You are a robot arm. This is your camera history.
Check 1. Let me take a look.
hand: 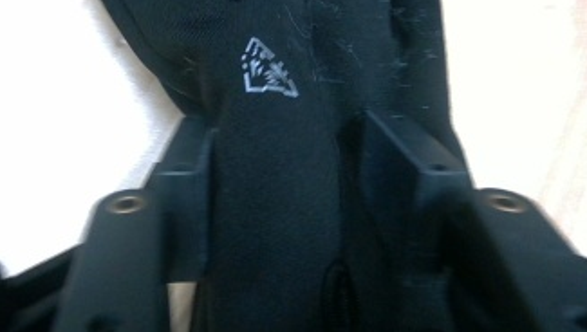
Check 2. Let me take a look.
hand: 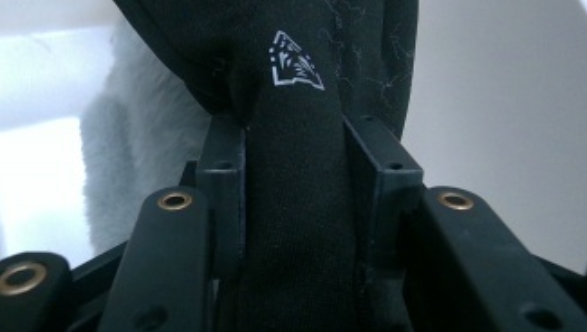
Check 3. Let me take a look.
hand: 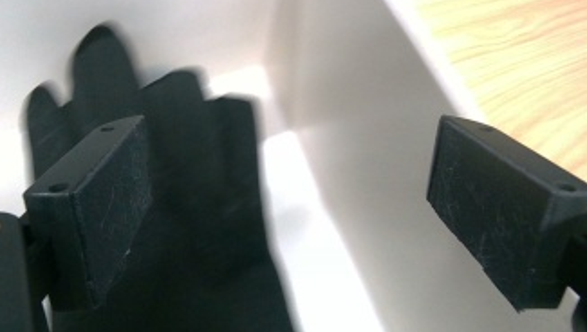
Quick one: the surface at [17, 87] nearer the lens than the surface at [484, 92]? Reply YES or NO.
YES

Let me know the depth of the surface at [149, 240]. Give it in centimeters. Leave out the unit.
20.8

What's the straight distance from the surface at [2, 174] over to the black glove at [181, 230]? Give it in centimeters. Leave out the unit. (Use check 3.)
11.8

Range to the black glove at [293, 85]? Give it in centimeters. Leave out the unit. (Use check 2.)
9.3

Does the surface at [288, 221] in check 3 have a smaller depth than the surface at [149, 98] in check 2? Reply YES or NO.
NO

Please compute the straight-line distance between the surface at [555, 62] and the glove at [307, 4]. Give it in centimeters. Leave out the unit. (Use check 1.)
11.1

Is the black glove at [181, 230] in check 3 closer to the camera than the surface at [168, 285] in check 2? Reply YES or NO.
NO

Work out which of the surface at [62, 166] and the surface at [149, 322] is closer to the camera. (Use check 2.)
surface at [149, 322]

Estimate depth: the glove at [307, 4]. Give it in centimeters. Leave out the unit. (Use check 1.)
10.0

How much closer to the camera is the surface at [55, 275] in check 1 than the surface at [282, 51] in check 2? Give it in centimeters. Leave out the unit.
3.1

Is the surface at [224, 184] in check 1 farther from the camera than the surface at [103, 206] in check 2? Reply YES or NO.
NO

